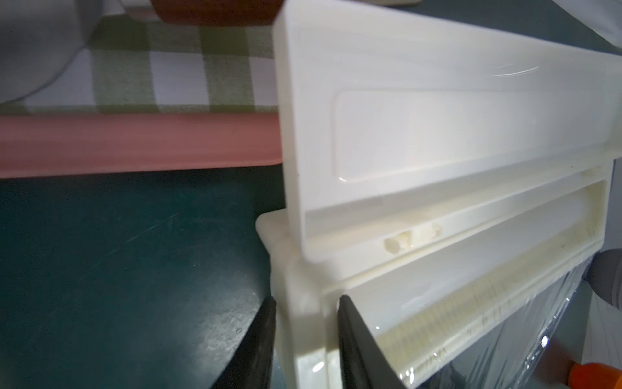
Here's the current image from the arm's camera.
Q: how far up or down should you move the gripper, in its own frame, to line up on the plastic wrap near x=497, y=363?
A: Down by 0.275 m.
Q: Please report the distance between the lens and the plastic wrap near x=497, y=363.
A: 0.324 m.
Q: In image terms, is the plastic wrap near x=497, y=363 left of the end effector? Reply YES or NO.
A: NO.
